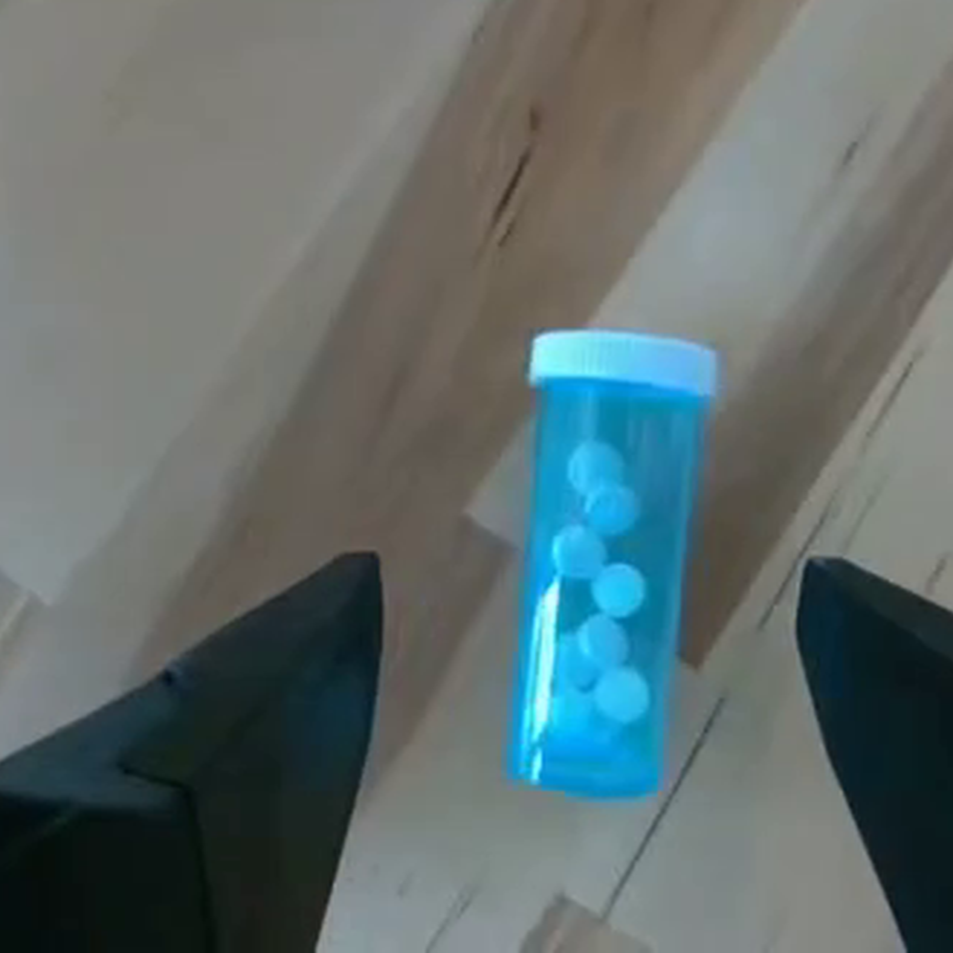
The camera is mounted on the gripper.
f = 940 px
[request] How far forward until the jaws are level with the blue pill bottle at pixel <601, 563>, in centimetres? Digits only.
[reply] 2.4
